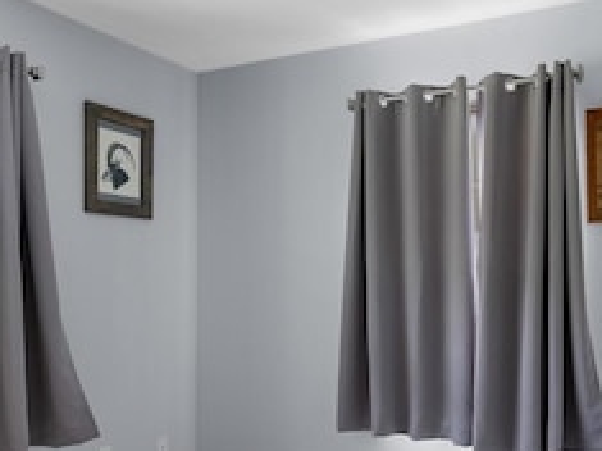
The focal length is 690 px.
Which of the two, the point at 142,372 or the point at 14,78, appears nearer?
the point at 14,78

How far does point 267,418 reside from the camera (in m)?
3.61

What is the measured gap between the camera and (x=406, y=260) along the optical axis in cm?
311

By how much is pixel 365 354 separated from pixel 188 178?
145 cm

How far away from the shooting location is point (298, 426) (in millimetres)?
3496

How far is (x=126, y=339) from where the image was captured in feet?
11.5

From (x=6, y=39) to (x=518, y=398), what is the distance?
2.58 m

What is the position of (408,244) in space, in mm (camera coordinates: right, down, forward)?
(500, 97, 3094)

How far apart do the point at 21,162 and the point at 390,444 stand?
78.8 inches

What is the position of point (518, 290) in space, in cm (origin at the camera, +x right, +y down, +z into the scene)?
(92, 28, 281)

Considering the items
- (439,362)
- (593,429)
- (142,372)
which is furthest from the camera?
(142,372)

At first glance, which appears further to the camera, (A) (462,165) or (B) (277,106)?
(B) (277,106)

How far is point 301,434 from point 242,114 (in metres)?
1.72

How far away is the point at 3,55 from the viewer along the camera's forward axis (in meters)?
2.89

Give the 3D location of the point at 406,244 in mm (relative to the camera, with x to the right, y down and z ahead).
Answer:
(490, 98, 3107)

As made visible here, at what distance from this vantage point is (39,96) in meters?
3.23

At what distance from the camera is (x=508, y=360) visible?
279cm

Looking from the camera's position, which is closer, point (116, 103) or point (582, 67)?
point (582, 67)

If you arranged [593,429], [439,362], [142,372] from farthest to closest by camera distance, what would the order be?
[142,372] > [439,362] > [593,429]

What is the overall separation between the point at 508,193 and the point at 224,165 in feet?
5.39

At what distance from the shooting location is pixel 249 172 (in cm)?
378

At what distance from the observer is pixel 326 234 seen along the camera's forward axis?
3.50m

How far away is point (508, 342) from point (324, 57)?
5.59 ft
